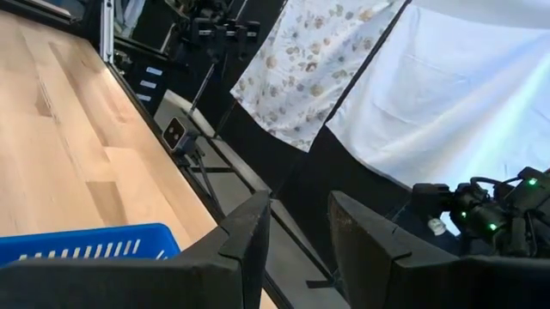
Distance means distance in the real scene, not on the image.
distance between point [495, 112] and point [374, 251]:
6.6 ft
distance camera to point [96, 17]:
2.1 ft
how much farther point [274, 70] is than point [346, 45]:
1.6 ft
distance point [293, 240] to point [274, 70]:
5.3 ft
